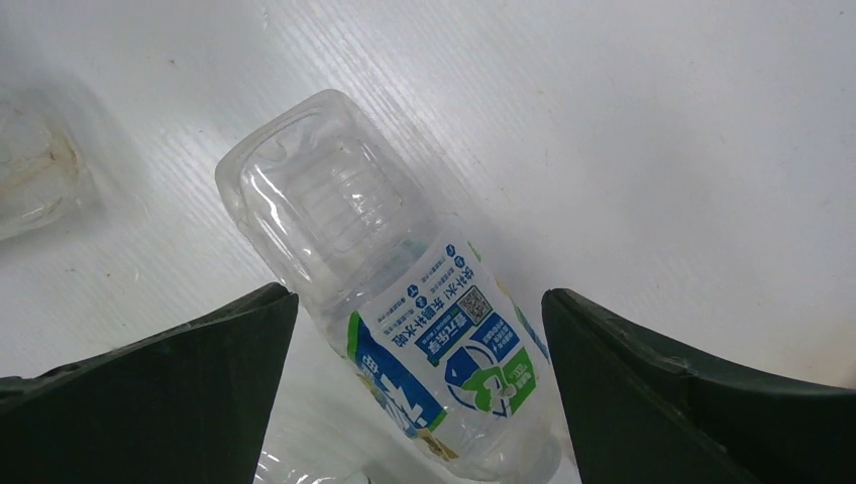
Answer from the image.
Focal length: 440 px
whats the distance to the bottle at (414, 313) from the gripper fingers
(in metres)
0.008
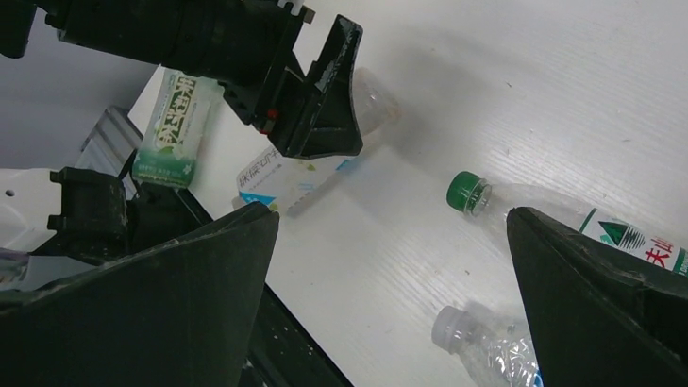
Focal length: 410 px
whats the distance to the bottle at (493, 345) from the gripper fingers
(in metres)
0.196
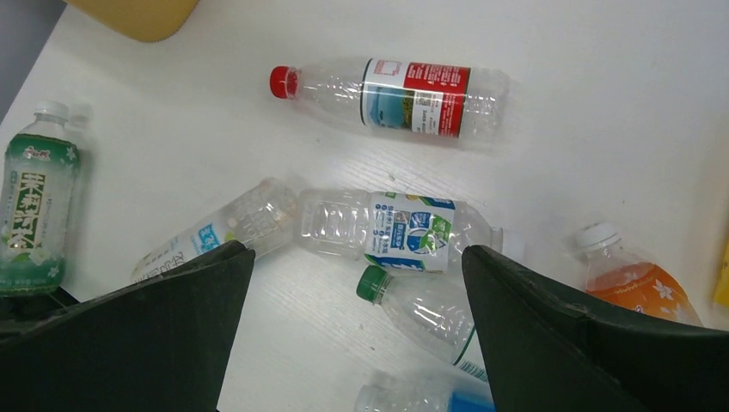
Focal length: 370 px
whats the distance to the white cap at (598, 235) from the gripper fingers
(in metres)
0.239
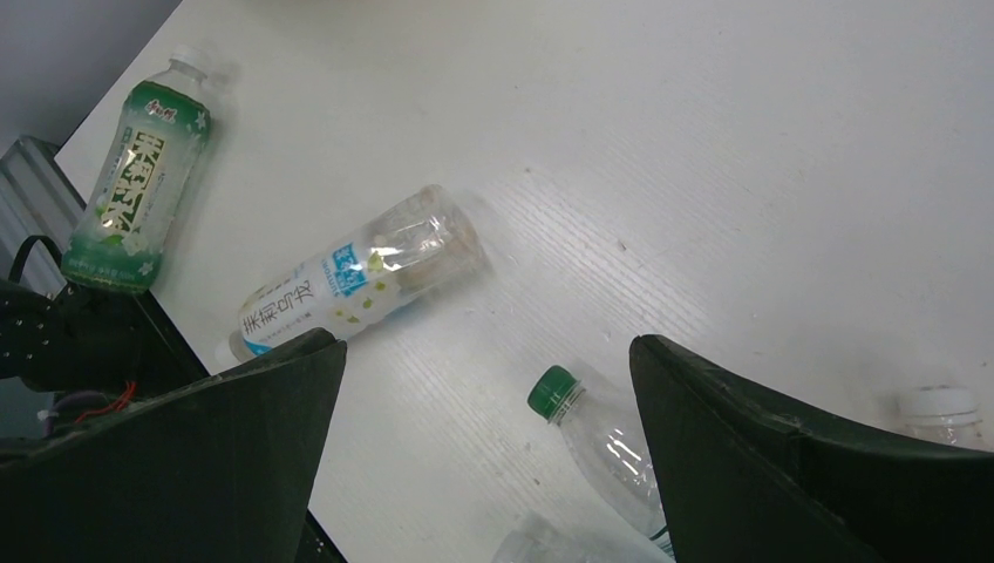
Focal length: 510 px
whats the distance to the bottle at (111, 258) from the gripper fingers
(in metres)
0.404
